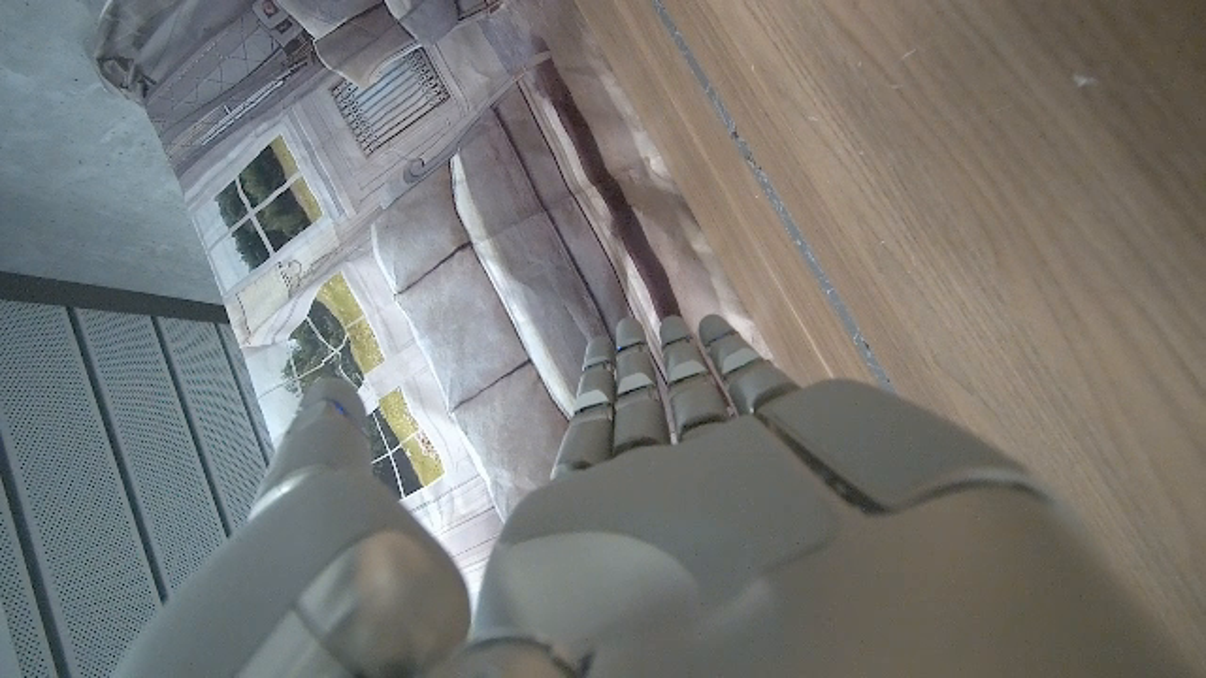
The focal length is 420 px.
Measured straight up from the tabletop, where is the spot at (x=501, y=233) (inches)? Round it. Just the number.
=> 10
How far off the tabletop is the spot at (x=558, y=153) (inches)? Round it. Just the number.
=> 5
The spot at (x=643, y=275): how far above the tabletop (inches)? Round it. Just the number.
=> 4
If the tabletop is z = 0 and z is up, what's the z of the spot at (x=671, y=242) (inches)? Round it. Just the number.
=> 2
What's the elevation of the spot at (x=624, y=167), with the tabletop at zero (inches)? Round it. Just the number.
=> 2
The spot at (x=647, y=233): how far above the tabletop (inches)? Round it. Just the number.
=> 3
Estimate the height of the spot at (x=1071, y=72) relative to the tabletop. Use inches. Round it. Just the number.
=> 0
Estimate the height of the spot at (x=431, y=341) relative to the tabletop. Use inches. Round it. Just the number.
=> 17
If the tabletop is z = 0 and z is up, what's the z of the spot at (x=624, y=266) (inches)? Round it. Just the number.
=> 5
